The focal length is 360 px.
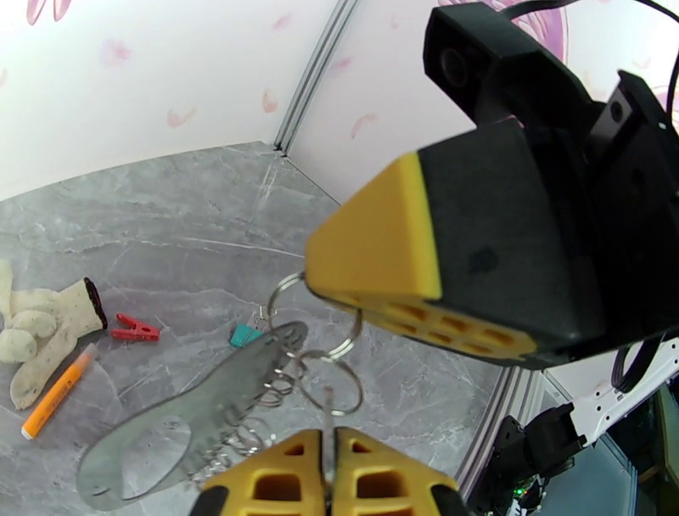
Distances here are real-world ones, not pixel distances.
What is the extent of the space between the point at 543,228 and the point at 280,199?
610mm

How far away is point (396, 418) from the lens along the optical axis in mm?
414

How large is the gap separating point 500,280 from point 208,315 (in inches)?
15.42

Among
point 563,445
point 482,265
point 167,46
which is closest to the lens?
point 482,265

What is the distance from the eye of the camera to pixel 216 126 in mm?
671

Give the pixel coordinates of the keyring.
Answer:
(171, 429)

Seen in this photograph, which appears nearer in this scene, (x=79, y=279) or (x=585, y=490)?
(x=79, y=279)

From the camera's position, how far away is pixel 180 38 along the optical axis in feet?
1.490

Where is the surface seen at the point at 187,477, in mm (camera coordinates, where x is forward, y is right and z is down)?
(265, -135, 197)

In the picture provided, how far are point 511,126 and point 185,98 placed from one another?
637 millimetres

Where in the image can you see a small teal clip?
(246,333)

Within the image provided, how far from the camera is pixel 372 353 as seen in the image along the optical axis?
47.6 centimetres

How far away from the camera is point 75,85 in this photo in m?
0.362

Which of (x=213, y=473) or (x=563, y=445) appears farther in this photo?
(x=563, y=445)

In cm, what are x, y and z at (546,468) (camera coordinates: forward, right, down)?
(30.8, 25.6, 24.3)

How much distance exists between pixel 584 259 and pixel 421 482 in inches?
2.53

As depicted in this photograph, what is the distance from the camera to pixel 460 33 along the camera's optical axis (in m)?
0.107

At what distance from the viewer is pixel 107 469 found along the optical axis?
227mm

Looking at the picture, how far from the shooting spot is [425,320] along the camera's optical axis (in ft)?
0.267

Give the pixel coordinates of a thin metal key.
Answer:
(327, 409)
